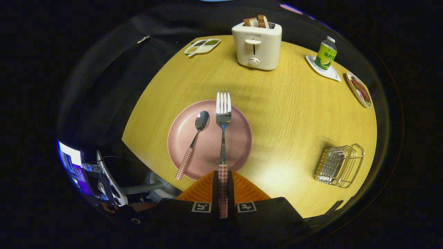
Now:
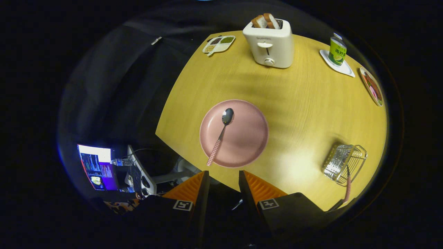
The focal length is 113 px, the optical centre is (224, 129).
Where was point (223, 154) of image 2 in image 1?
[196, 165]
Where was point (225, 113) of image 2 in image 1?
[199, 117]
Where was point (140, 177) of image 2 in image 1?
[110, 186]
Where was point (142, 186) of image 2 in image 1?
[114, 196]
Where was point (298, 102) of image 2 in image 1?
[283, 105]
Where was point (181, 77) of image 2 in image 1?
[156, 77]
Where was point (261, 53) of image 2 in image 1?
[247, 53]
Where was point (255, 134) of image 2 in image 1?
[236, 140]
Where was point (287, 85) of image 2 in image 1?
[271, 88]
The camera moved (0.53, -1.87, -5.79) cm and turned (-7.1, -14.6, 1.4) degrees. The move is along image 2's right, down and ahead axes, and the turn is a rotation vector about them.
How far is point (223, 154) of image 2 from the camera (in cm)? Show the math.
Match in image 1: (196, 165)
Lens distortion: too large to triangulate
Depth ~ 34.3 cm
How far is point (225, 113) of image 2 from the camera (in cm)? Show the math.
Match in image 1: (199, 117)
Lens distortion: small
Corrected for the turn = (199, 117) rotated by (7.1, 14.6, -1.4) degrees = (228, 103)
Parallax in y = 103 - 113 = -10 px
Pixels from centre = 103 - 129 = -26 px
Depth = (focal length * move down - pixels from centre * move ahead) / parallax = (113 * (-1.87) - (-26) * (-5.79)) / (-10) = (-211.31 - 150.54) / (-10) = -361.85 / (-10) = 36.2 cm
